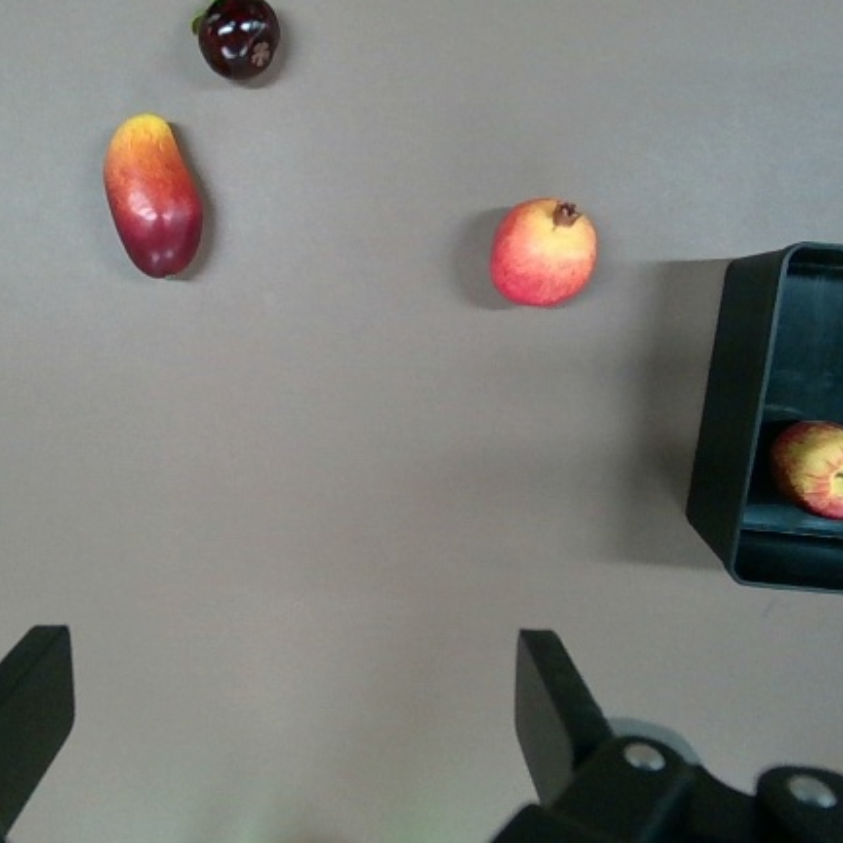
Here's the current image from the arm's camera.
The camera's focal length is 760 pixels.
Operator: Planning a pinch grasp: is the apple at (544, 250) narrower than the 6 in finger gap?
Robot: yes
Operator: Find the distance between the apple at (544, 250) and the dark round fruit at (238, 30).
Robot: 10.7 in
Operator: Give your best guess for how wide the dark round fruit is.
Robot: 2.2 in
